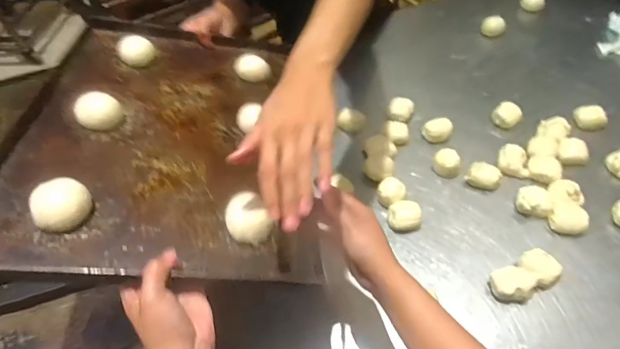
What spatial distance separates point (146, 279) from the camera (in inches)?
15.23

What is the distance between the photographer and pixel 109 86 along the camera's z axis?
0.638 metres

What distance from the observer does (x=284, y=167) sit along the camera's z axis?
1.287 ft

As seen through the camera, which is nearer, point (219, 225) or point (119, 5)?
point (219, 225)

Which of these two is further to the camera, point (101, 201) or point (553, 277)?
point (553, 277)

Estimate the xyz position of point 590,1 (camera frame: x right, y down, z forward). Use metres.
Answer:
(0.981, -0.604, 1.393)

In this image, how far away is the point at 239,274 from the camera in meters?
0.443

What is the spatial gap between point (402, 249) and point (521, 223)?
23.2 cm

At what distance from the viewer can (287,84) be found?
0.427m

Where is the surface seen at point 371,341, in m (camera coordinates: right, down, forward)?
(0.096, 0.258, 0.634)

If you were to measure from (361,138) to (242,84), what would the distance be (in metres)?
0.297

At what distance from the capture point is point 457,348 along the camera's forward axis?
16.52 inches

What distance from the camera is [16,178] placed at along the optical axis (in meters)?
0.483

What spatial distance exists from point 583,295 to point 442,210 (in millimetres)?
257

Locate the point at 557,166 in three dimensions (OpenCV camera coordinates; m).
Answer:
(0.496, -0.016, 0.808)

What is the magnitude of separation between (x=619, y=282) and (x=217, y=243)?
0.647 m

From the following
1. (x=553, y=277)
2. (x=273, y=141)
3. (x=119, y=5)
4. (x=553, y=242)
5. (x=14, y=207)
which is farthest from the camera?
(x=119, y=5)

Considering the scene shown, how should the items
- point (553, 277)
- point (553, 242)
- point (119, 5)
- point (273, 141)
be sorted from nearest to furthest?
point (273, 141)
point (553, 277)
point (553, 242)
point (119, 5)

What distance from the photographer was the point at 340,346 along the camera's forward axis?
0.640 metres

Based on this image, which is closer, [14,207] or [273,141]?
[273,141]

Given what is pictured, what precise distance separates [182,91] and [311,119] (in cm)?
35.5

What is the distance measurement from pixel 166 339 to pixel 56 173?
10.64 inches

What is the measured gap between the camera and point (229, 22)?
884mm
